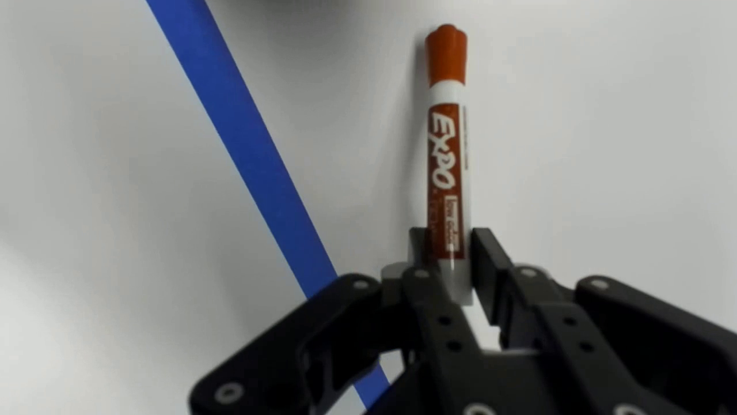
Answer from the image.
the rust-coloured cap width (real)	1.7cm
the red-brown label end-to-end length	6.6cm
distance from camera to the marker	17.3cm
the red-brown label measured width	1.4cm
